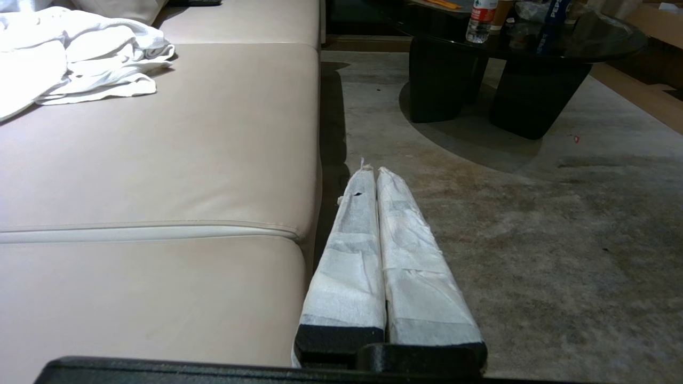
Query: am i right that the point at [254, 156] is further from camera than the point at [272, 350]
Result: yes
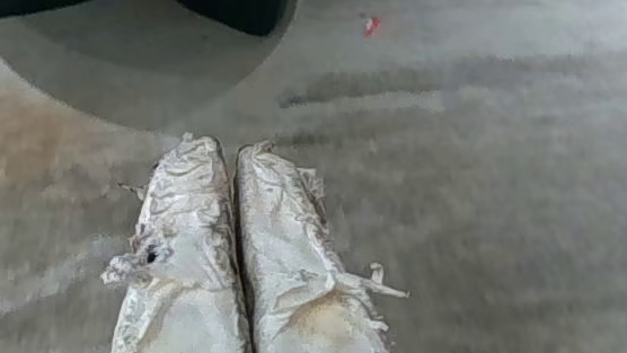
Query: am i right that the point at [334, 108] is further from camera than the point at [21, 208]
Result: yes
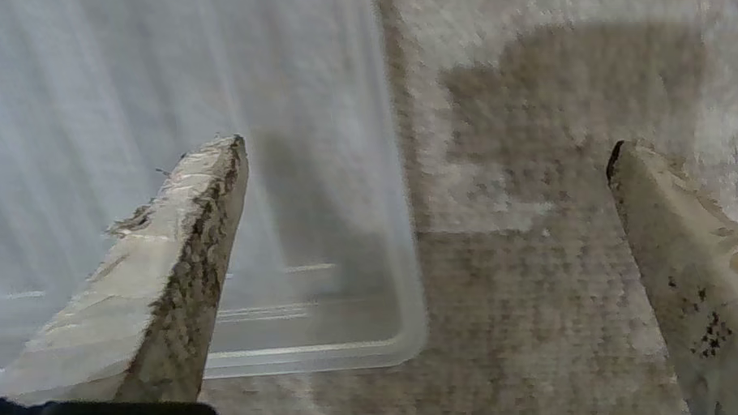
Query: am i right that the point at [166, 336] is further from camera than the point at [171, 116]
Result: no
